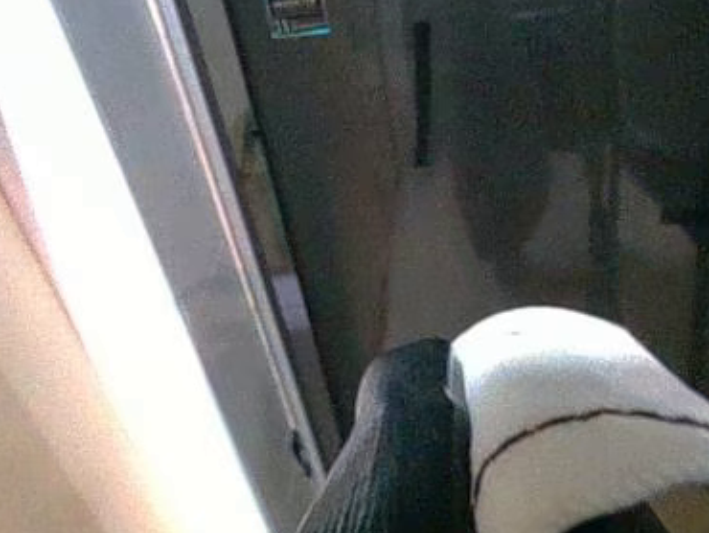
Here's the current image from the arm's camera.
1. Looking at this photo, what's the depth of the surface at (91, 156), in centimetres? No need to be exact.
48 centimetres
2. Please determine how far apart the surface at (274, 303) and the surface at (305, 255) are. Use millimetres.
52 millimetres
